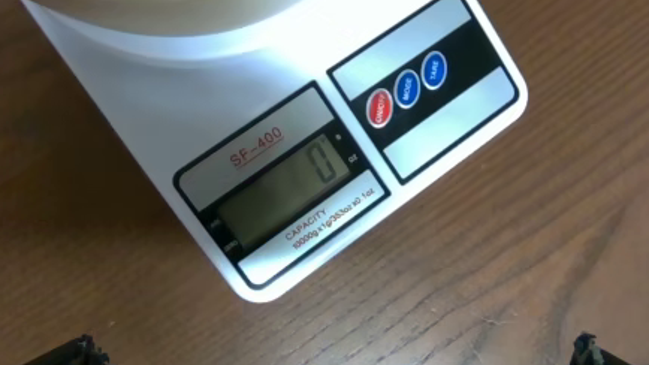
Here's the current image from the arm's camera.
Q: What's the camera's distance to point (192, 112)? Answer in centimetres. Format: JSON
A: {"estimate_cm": 18.6}
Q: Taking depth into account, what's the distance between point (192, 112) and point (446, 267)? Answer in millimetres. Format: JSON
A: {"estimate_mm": 125}
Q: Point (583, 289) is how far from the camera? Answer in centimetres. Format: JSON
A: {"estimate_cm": 21.9}
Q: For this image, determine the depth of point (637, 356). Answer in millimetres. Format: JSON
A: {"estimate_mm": 218}
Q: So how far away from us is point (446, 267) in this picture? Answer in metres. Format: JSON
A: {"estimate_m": 0.213}
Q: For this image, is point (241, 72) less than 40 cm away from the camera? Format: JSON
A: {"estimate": true}
